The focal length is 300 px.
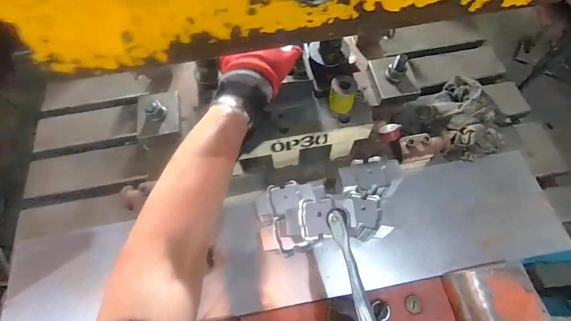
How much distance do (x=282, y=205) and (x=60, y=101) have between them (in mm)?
577

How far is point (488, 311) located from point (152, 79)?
0.797 m

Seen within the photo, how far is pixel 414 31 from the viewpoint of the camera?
748mm

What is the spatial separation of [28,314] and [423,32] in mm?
1012

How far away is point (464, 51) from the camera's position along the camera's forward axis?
0.733 m

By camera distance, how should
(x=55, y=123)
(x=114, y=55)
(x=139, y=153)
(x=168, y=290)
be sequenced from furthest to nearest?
1. (x=55, y=123)
2. (x=139, y=153)
3. (x=168, y=290)
4. (x=114, y=55)

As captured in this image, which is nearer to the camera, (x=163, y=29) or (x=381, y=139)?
(x=163, y=29)

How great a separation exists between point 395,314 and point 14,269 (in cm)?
67.2

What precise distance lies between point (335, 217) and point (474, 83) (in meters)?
0.478

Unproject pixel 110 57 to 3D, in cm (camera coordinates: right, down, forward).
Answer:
(-8.5, -5.0, 14.6)

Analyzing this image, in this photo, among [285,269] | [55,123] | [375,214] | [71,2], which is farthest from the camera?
[55,123]

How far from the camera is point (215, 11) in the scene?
134 mm

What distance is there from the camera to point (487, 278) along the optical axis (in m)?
0.490

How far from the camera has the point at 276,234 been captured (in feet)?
1.606

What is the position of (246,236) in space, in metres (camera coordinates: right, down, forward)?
(-0.070, 0.138, 0.543)

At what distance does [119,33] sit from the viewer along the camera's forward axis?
13.5cm

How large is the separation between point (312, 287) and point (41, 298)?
1.577 ft

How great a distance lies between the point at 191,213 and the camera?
293mm

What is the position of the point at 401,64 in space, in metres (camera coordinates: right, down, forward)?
(0.223, -0.185, 0.576)

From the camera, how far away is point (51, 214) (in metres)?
0.559

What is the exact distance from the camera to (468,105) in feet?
1.938

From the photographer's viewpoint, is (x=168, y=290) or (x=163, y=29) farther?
(x=168, y=290)
